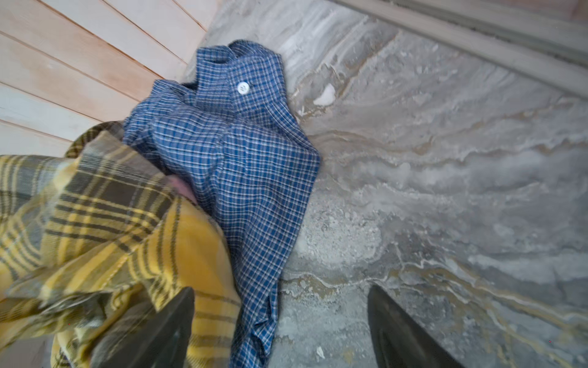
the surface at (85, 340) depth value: 16.0 centimeters
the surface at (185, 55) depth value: 40.5 centimeters
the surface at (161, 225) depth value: 14.7 centimeters
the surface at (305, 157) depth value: 17.4 centimeters
